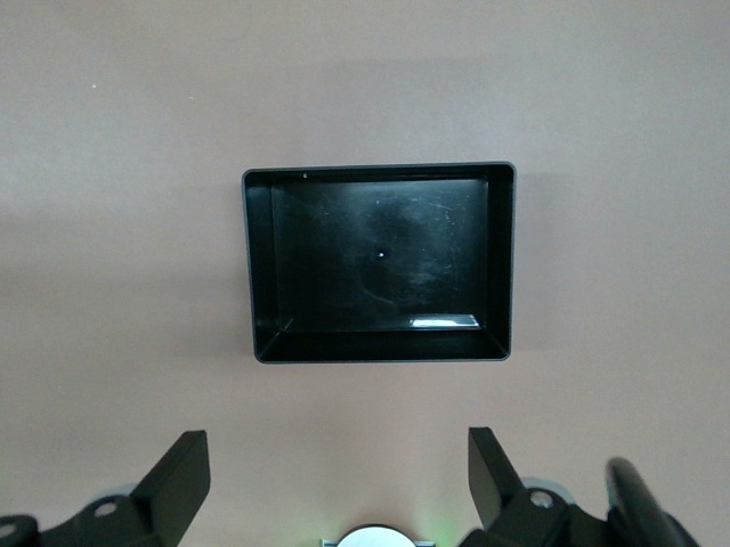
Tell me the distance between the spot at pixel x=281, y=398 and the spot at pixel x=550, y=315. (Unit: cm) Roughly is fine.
Around 42 cm
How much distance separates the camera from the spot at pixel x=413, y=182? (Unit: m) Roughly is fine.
Around 0.61 m
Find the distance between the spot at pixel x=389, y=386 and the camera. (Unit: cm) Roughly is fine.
Around 67 cm
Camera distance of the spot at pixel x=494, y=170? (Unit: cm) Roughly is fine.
Around 55 cm
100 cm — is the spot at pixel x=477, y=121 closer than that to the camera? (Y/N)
Y
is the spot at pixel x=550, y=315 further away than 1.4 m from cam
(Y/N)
N
